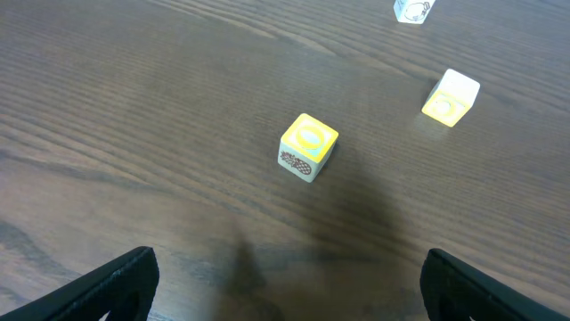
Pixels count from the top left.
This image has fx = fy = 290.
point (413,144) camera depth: 23.7 cm.
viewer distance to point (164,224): 18.4 cm.
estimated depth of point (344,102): 25.2 cm.
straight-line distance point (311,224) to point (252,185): 4.8 cm.
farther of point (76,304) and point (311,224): Point (311,224).
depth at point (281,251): 18.3 cm.
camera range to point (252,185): 20.4 cm.
